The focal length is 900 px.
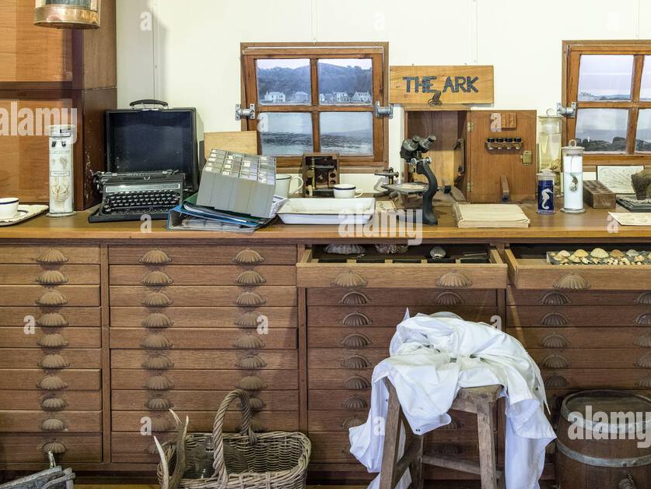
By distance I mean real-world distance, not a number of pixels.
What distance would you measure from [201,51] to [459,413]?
2434mm

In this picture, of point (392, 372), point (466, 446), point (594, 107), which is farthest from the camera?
point (594, 107)

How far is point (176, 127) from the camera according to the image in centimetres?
495

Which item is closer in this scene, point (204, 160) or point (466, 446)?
point (466, 446)

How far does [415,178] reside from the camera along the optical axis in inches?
193

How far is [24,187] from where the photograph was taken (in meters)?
4.76

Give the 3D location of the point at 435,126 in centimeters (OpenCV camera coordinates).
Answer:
(60, -64, 490)

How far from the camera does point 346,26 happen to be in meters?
4.92

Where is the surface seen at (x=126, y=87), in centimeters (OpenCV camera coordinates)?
(-110, -87, 509)

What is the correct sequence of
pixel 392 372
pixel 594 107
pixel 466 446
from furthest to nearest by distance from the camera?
1. pixel 594 107
2. pixel 466 446
3. pixel 392 372

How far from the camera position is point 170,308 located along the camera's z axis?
4155 millimetres

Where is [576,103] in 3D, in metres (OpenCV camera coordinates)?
(1.37, -0.77, 4.88)

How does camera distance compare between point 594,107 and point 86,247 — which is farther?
point 594,107

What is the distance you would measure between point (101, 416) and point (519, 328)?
1952mm

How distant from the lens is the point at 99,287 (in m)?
4.17

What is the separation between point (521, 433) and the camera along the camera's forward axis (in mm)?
3367

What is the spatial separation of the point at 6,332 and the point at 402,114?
2292 millimetres

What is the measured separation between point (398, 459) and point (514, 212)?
4.32 feet

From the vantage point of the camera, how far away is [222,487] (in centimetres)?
365

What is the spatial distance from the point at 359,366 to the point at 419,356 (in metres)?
0.65

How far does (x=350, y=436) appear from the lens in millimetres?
3735

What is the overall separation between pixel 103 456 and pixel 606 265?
2429mm
